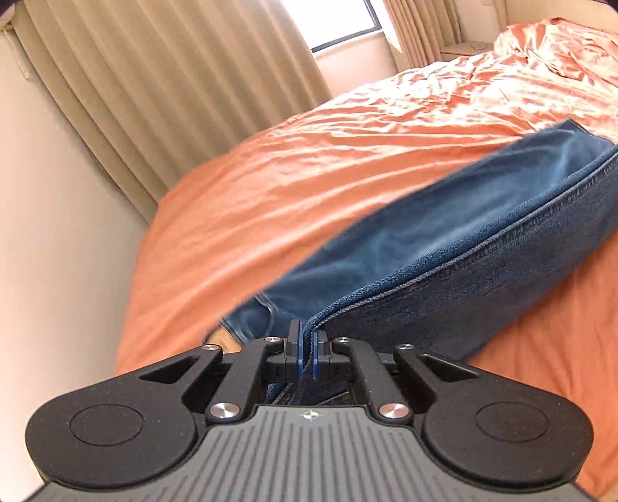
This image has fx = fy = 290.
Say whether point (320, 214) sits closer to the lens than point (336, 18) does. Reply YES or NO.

YES.

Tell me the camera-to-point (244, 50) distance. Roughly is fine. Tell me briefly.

About 1191 millimeters.

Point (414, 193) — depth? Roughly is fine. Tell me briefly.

The depth is 455 millimeters.

